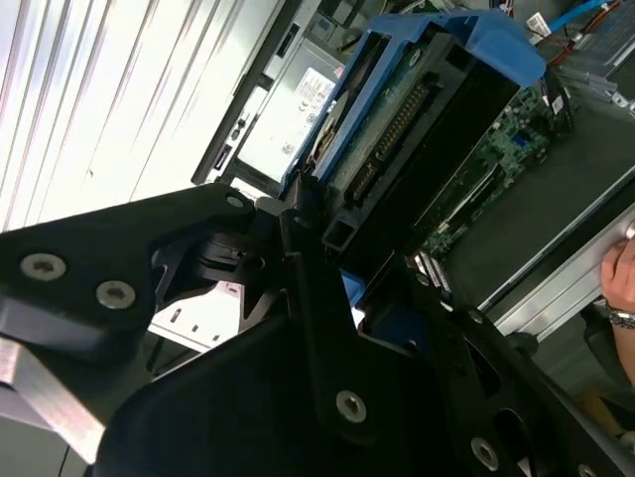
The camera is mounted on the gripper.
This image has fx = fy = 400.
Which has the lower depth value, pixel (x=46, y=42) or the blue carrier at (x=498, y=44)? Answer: blue carrier at (x=498, y=44)
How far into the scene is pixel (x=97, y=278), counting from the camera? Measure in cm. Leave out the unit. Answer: 6.8
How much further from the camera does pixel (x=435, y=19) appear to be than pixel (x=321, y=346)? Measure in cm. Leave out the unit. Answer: 4.6
